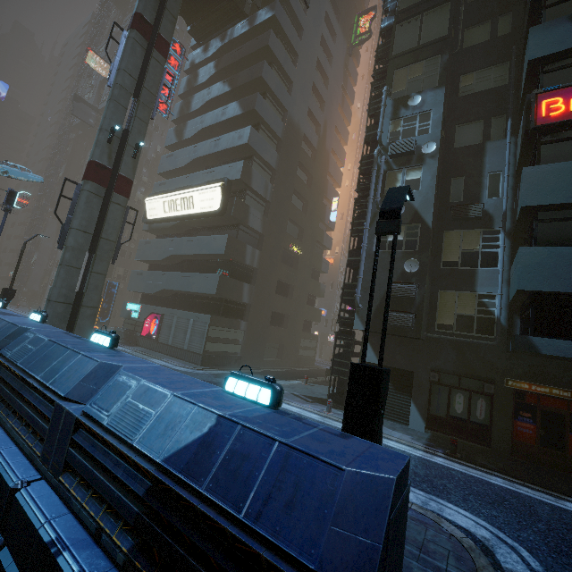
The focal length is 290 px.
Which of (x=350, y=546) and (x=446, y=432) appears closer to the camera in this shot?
(x=350, y=546)

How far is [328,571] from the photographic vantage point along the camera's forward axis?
2680 mm

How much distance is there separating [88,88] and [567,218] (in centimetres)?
6316

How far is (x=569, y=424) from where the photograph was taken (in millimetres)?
10453

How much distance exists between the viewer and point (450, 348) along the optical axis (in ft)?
42.0

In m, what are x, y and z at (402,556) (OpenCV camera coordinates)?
(1.55, 3.59, 3.79)

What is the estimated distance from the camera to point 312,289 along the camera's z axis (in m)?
32.0

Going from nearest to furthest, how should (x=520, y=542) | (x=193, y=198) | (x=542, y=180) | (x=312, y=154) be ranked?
1. (x=520, y=542)
2. (x=542, y=180)
3. (x=193, y=198)
4. (x=312, y=154)

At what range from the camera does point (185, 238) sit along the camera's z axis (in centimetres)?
2373

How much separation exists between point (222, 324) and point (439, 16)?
22.3 meters

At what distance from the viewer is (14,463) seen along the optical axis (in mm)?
5832

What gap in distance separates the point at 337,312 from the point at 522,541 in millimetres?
40068

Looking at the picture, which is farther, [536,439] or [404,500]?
[536,439]

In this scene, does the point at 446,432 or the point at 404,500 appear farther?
the point at 446,432

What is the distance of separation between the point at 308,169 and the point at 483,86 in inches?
676

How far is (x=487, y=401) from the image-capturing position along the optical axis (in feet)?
39.3

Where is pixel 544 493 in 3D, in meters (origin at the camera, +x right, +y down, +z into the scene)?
(7.72, 6.20, 8.53)

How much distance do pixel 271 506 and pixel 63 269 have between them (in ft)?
49.5

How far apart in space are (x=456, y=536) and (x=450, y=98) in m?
18.7

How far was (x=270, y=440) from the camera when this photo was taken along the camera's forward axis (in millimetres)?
3789

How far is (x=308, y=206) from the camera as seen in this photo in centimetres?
3036

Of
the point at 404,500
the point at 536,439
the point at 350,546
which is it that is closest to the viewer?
the point at 350,546

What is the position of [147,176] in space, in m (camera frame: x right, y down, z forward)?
(-21.83, -17.31, 45.22)
